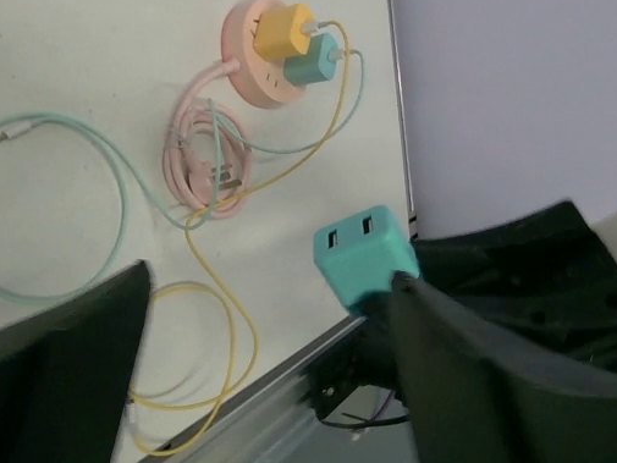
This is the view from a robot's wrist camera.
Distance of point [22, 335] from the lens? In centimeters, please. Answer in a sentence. Point [22, 335] appears at a camera distance of 8.8 centimeters.
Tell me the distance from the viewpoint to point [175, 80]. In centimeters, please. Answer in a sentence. The depth of point [175, 80] is 39.5 centimeters.
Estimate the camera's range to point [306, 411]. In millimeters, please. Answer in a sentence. From the lens, point [306, 411] is about 552 millimeters away.
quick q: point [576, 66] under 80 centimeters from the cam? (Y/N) Y
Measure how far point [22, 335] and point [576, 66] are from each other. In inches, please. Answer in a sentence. Point [576, 66] lies at a distance from point [22, 335] of about 29.1 inches.
